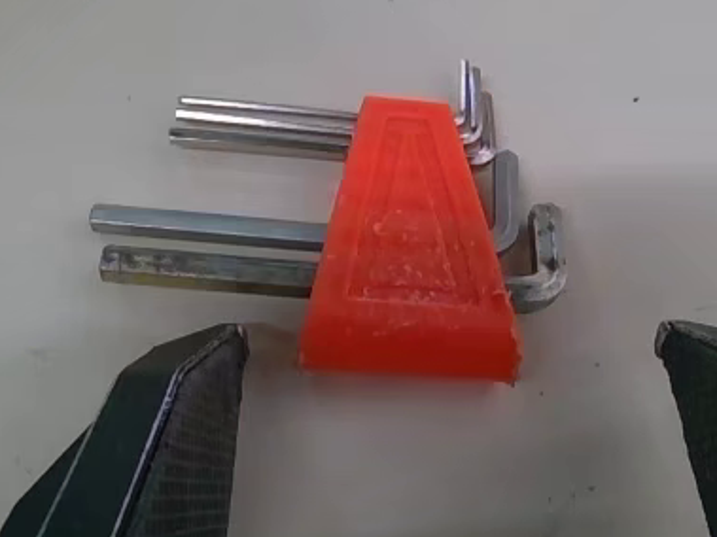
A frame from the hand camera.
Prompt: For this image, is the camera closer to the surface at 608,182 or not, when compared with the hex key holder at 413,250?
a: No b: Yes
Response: a: No

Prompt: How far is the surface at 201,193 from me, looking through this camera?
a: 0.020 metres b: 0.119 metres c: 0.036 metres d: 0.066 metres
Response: b: 0.119 metres

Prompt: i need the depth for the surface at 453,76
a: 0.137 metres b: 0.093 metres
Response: a: 0.137 metres

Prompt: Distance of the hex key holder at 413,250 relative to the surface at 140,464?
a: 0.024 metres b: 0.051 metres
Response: b: 0.051 metres

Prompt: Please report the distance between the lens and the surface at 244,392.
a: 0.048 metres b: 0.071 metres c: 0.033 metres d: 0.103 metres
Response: d: 0.103 metres

